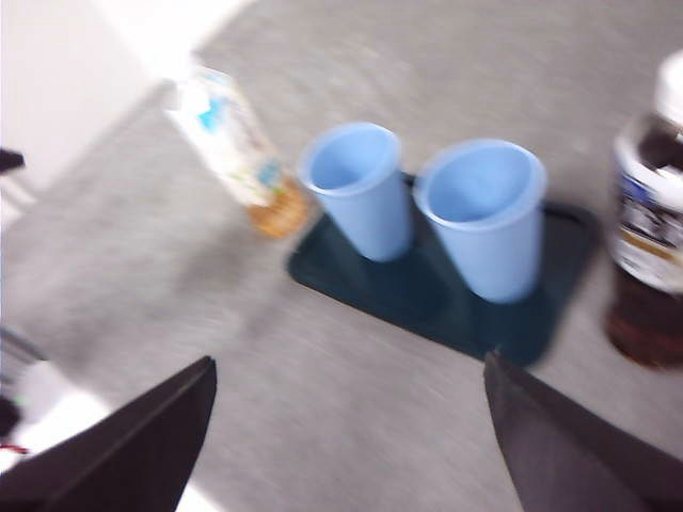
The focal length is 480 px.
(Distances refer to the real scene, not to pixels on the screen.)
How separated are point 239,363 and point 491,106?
38.5 centimetres

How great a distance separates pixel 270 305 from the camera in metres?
0.473

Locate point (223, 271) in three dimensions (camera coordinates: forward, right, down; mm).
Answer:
(525, -138, 19)

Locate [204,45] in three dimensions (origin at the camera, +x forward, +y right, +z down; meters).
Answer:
(0.923, -0.278, -0.400)

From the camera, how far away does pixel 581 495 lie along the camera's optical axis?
0.264ft

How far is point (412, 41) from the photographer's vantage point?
0.681 metres

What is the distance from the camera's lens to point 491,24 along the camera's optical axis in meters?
0.640

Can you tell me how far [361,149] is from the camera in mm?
423

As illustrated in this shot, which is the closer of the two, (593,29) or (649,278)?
(649,278)

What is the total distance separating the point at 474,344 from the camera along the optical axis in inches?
14.65

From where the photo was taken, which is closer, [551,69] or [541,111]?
[541,111]

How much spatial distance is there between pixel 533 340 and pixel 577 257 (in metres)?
0.083

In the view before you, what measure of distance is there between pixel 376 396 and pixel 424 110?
1.161 feet

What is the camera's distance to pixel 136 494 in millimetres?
85

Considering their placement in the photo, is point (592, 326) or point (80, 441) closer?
point (80, 441)

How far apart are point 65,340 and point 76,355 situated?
3.4 cm

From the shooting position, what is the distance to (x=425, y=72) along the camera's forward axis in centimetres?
62.5

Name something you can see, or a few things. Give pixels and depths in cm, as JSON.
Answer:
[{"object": "dark bottle", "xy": [654, 223], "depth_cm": 22.9}]
